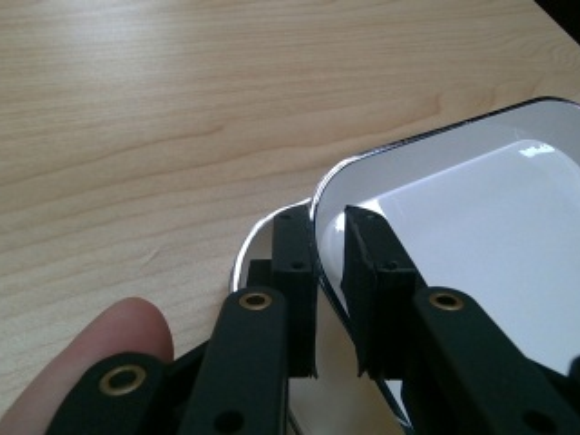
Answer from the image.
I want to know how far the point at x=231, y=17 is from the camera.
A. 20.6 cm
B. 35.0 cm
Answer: A. 20.6 cm
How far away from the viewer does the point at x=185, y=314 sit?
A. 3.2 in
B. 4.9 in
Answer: B. 4.9 in
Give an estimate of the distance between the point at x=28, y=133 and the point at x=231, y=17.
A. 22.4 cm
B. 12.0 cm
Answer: B. 12.0 cm
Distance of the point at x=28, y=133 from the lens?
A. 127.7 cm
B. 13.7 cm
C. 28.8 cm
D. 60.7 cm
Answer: B. 13.7 cm
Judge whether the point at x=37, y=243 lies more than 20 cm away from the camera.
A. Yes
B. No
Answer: B. No
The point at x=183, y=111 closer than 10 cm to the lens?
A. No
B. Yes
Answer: A. No
